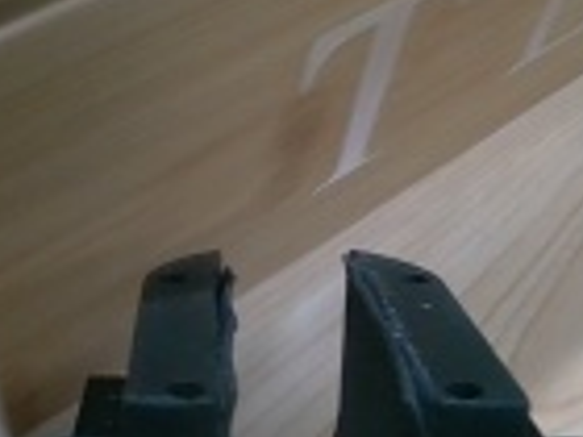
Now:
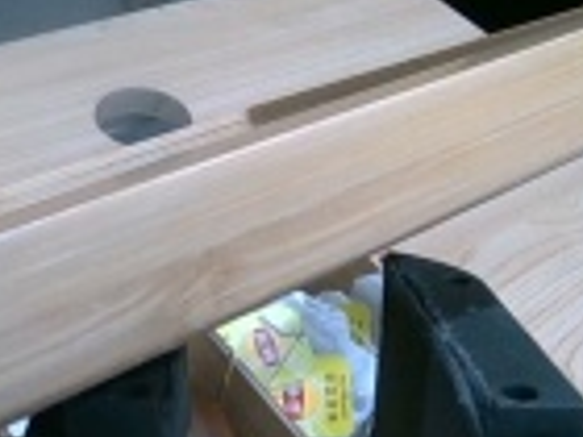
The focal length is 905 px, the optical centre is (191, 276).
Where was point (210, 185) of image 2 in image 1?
moved
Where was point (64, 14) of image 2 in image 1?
out of view
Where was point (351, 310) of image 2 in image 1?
out of view
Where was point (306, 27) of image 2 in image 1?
out of view
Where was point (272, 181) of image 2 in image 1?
moved
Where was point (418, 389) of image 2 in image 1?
on the gripper
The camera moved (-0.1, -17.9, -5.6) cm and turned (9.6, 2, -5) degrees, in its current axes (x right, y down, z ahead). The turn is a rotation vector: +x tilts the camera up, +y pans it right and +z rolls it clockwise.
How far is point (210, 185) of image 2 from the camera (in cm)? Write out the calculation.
In image 1: it moved, so can't triangulate
Depth by eye ≈ 7.5 cm
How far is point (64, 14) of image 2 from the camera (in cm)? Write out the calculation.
In image 1: out of view, so can't triangulate
Depth by eye ≈ 170.0 cm
